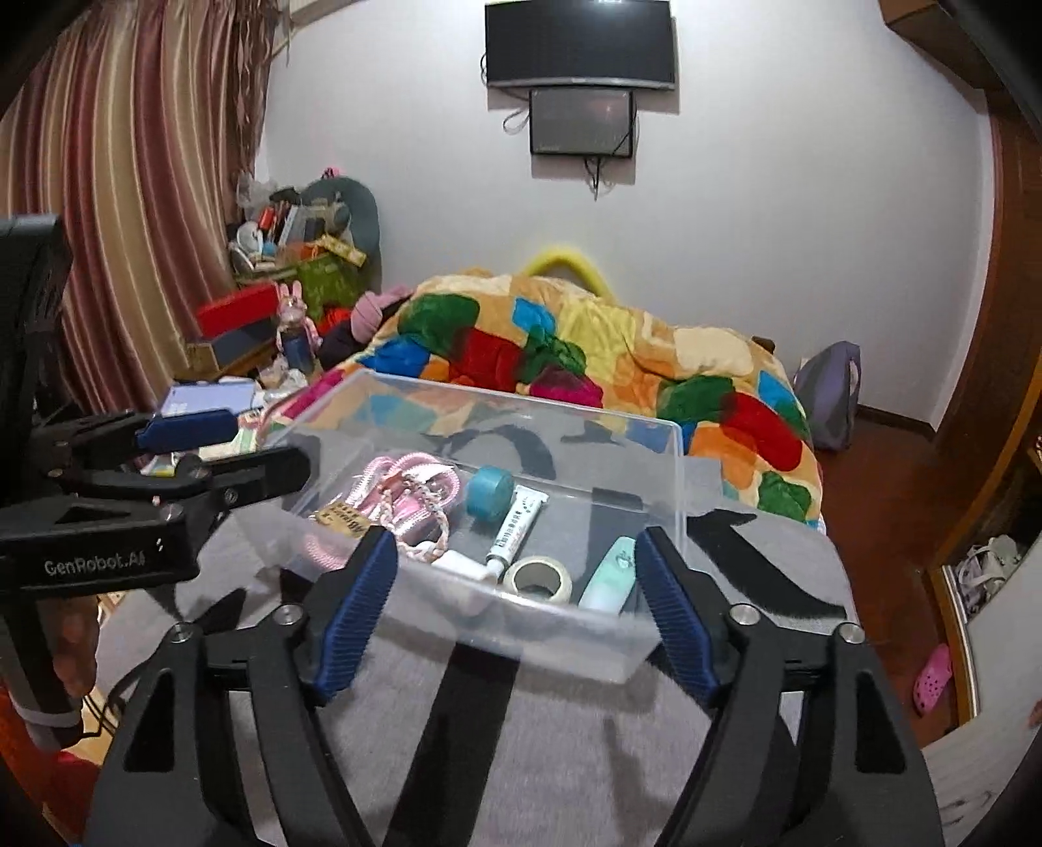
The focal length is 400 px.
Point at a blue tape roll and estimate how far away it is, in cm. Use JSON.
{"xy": [490, 492], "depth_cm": 26.5}
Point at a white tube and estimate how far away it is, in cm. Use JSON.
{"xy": [526, 504], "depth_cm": 27.5}
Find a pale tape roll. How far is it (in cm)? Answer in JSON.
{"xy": [544, 571], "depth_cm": 22.6}
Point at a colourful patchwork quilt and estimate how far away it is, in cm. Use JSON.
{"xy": [537, 336], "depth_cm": 78.0}
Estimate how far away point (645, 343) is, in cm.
77.7
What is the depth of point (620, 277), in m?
1.549
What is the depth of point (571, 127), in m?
1.169
